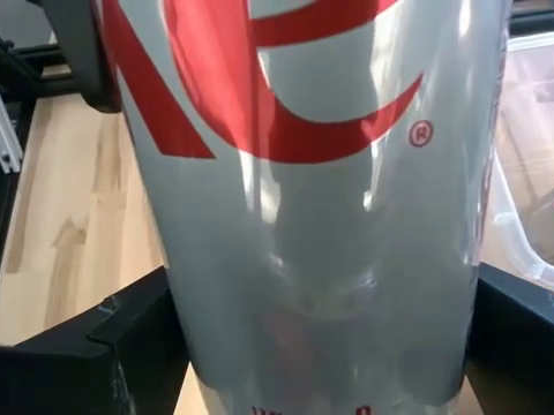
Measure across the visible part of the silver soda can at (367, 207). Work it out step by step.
Real size ≈ 5.8 cm
Opposite edges: (152, 207), (485, 207)
Size in the image = 485 − 152 = 333 px
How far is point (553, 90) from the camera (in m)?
0.437
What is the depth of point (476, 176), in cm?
6.2
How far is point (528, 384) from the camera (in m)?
0.074
